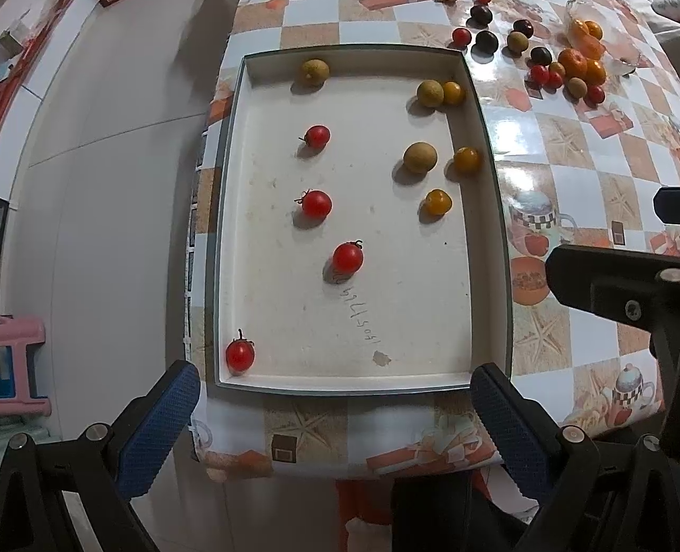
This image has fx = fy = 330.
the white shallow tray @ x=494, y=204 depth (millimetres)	224
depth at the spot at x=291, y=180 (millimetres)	259
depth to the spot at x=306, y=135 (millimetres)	247
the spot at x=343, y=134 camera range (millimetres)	263
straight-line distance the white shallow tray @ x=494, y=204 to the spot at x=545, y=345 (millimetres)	128
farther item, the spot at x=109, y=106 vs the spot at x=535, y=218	spot at x=109, y=106
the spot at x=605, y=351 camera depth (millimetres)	225
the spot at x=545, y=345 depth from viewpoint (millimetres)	234
